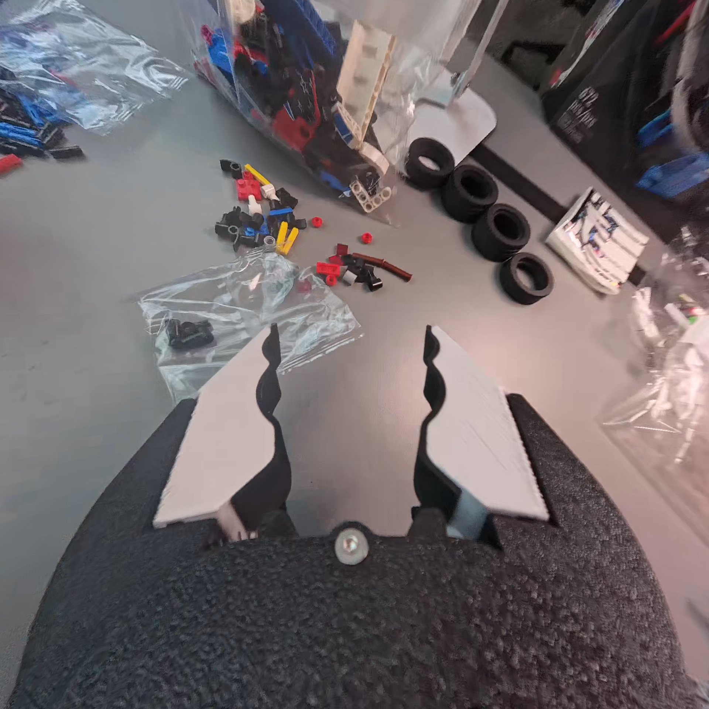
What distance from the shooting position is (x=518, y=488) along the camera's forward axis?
0.07 meters

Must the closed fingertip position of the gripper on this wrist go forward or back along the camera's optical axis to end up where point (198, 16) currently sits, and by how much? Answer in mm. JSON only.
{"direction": "forward", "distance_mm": 45}

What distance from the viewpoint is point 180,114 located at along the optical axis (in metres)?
0.22

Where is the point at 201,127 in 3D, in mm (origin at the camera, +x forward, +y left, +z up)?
(224, 116, 171)

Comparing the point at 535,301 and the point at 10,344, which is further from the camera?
the point at 535,301

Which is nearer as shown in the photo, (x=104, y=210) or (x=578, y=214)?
(x=104, y=210)

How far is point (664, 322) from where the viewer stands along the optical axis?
26.9 cm

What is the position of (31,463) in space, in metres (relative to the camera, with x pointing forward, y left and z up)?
(0.140, 0.151, -0.051)

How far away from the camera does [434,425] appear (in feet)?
0.26

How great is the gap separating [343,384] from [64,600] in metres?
0.15

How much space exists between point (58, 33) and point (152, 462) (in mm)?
336

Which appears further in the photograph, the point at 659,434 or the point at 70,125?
the point at 659,434

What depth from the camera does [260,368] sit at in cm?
10.1

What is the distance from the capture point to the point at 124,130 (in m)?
0.21

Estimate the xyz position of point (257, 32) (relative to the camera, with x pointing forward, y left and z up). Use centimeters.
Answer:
(17.7, 5.8, 19.2)

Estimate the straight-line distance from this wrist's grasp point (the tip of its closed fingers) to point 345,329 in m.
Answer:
0.05

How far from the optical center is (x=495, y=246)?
0.791 feet

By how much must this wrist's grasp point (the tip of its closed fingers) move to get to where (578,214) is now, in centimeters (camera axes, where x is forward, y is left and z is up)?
(12.8, -21.1, 11.7)

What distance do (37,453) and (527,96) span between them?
1.791 ft

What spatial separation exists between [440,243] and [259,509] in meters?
0.24

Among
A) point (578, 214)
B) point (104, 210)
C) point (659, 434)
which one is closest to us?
point (104, 210)

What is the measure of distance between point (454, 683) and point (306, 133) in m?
0.25

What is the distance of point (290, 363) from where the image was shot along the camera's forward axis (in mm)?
185

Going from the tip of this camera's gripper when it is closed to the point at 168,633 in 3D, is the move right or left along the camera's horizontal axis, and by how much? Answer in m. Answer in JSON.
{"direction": "left", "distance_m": 0.026}

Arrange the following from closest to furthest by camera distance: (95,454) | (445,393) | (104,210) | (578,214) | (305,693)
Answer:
(305,693)
(445,393)
(95,454)
(104,210)
(578,214)

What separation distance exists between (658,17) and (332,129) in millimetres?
306

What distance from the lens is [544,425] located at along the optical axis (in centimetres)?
8.1
